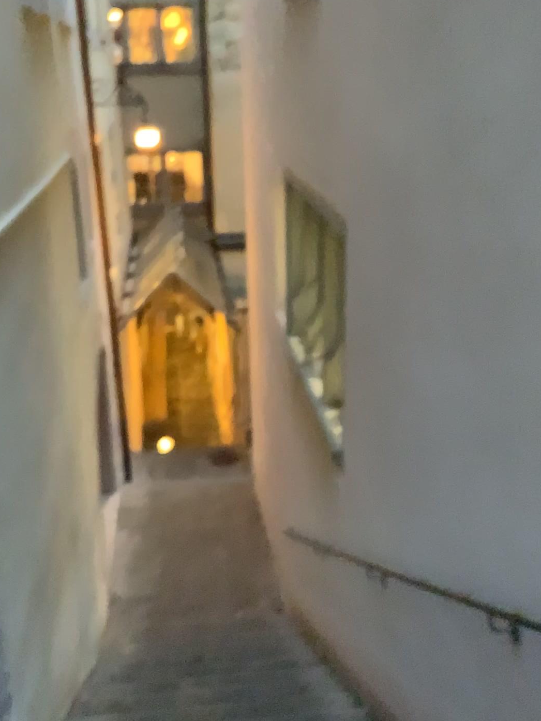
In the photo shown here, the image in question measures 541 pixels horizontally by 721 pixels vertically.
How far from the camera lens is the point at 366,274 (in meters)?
3.84

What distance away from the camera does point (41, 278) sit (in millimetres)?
4262

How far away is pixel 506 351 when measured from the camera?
2360mm

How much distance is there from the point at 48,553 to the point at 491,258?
2661 millimetres

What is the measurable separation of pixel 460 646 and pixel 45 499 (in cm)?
211

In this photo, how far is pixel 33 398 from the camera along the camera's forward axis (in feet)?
12.7

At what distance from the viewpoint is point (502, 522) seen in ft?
8.08

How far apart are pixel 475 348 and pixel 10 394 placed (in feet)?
5.89

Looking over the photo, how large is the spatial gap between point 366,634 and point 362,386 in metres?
1.30

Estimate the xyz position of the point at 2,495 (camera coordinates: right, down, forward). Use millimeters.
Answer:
(-999, 503, 3108)

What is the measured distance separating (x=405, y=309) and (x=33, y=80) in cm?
241

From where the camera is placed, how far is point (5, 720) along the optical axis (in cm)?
298

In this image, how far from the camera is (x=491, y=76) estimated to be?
233 centimetres

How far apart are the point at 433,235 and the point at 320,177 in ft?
6.51

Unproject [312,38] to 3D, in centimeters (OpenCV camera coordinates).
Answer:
(23, -177, 466)

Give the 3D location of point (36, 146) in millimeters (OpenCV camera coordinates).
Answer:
(-1206, -1106, 4356)

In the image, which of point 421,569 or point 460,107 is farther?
point 421,569

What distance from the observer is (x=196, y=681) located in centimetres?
493

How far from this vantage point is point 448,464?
2942 millimetres
